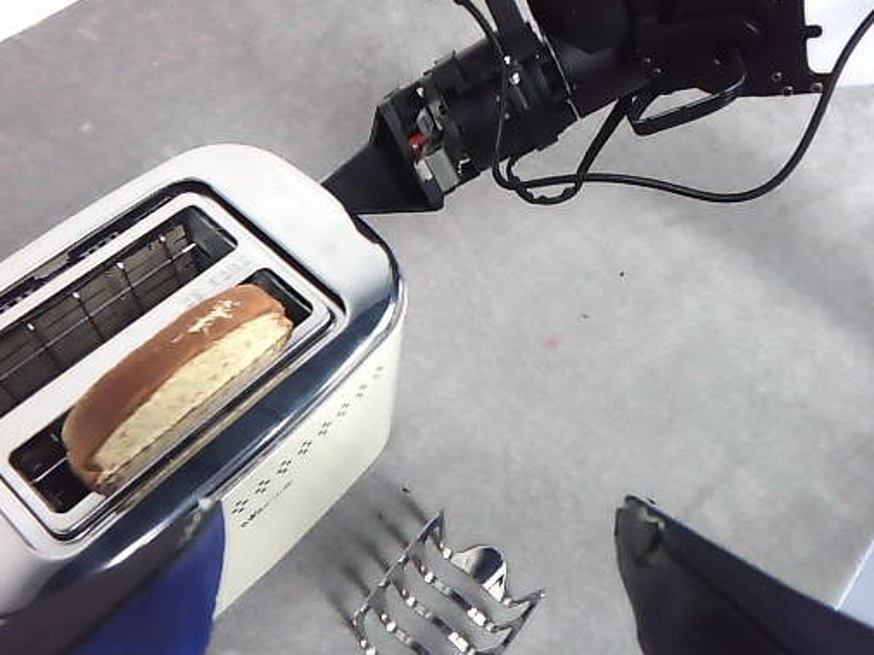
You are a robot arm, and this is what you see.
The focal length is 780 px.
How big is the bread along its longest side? 3.9 inches
